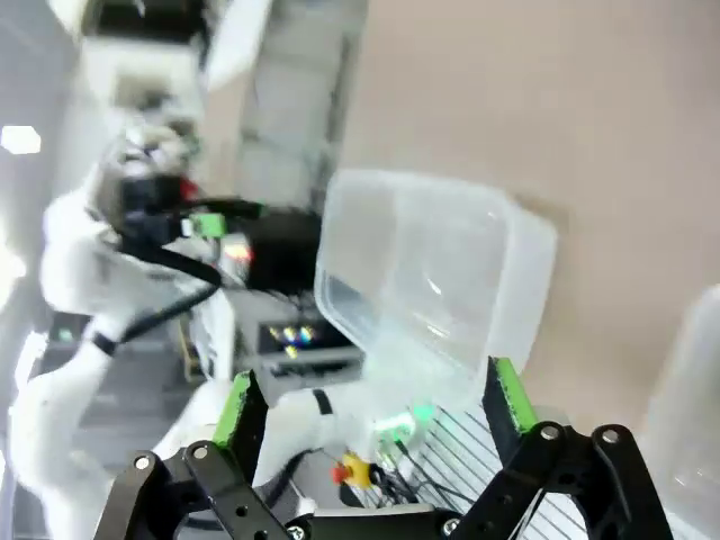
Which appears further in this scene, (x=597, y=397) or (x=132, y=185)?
(x=132, y=185)

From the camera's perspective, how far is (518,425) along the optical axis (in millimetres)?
103

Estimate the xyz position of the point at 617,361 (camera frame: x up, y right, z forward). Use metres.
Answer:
(-0.075, 0.231, 0.313)

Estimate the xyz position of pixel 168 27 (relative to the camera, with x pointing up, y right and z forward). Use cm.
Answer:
(240.5, -184.9, 309.5)

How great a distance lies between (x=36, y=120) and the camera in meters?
2.629

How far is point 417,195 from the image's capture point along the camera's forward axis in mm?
567

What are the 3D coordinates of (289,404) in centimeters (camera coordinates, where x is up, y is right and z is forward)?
(-22.4, -12.6, 69.4)

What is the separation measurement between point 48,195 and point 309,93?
8.401 ft

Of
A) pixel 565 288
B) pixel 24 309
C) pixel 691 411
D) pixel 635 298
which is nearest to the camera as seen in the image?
pixel 691 411

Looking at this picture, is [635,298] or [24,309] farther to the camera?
[24,309]

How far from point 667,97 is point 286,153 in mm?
2206

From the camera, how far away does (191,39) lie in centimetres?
324.3

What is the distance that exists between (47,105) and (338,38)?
2.722 metres

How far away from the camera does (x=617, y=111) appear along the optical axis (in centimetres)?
30.7

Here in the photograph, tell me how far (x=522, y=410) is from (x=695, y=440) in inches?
11.04

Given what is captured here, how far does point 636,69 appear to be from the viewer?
0.924 ft

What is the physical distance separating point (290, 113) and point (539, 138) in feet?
6.926

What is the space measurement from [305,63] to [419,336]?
217.3cm

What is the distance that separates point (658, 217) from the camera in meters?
0.280

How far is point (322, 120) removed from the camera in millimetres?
2330

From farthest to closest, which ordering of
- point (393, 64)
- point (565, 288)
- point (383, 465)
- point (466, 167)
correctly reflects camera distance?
1. point (383, 465)
2. point (393, 64)
3. point (466, 167)
4. point (565, 288)

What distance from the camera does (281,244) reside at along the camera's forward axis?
1.743 m

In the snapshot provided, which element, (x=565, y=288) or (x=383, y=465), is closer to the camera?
(x=565, y=288)
